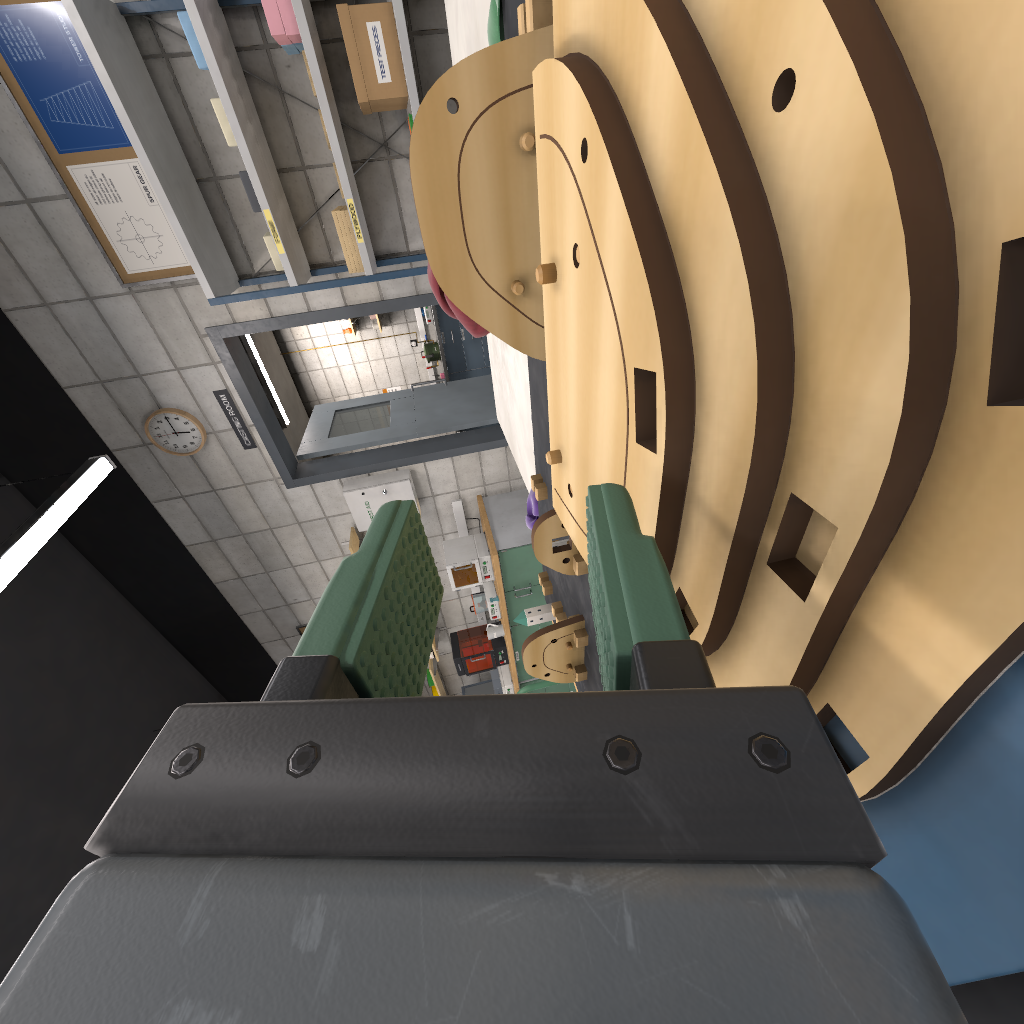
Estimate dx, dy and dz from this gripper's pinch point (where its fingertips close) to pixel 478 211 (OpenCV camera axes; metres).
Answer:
(-0.019, -0.189, 0.133)

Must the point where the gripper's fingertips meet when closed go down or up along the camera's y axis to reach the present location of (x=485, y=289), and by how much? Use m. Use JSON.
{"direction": "up", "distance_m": 0.156}

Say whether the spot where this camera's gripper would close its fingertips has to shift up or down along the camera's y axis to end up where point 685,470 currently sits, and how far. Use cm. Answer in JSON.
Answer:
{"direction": "up", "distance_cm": 2.2}

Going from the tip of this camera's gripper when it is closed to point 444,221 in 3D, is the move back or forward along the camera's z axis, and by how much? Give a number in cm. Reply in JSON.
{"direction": "forward", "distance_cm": 13.3}

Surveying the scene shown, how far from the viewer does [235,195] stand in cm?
209.4

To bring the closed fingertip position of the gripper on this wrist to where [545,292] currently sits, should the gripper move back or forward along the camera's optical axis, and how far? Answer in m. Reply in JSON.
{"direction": "forward", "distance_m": 0.087}

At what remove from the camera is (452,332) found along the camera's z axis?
205.33 inches

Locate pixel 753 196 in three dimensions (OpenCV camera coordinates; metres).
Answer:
(0.054, -0.070, 0.099)

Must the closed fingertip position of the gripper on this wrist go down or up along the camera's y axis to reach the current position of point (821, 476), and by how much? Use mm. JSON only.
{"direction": "up", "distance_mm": 17}

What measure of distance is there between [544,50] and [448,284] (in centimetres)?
12.2

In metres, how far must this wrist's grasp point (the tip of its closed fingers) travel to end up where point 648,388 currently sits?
0.068

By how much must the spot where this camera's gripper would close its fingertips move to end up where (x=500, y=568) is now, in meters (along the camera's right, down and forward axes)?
(-0.079, 0.385, 2.954)

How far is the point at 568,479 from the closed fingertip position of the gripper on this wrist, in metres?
0.127

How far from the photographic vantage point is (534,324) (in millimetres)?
312

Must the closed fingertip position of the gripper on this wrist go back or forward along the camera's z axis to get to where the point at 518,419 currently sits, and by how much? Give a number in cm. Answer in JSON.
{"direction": "forward", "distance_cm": 100.5}

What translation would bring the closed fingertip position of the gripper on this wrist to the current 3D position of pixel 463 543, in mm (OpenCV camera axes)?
(-354, 221, 3104)

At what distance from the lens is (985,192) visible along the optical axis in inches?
2.70

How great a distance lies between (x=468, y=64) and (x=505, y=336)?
0.137m

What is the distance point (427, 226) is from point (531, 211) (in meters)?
0.064

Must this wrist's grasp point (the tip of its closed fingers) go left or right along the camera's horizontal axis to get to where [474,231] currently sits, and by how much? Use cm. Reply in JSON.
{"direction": "left", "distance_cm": 2.2}
